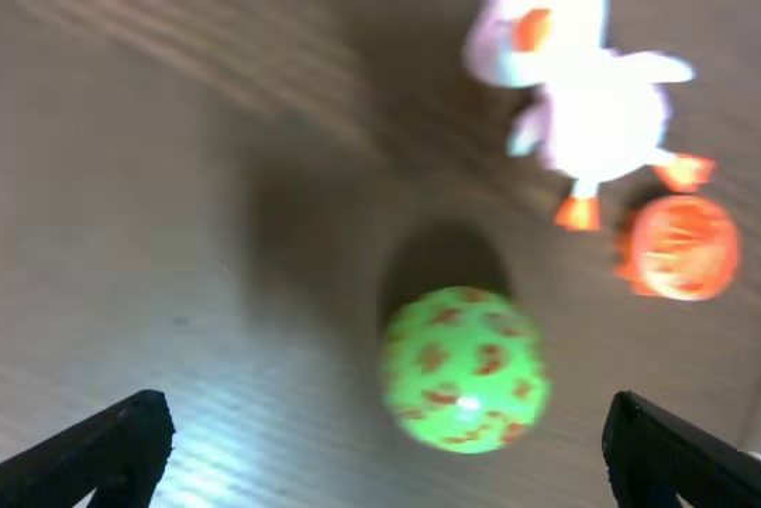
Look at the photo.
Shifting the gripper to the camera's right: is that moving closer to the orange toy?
Yes.
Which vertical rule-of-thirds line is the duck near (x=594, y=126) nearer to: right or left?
Right.
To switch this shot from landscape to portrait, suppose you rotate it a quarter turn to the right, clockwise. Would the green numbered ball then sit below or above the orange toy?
Above.
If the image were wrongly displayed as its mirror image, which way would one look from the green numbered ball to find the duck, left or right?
Left.
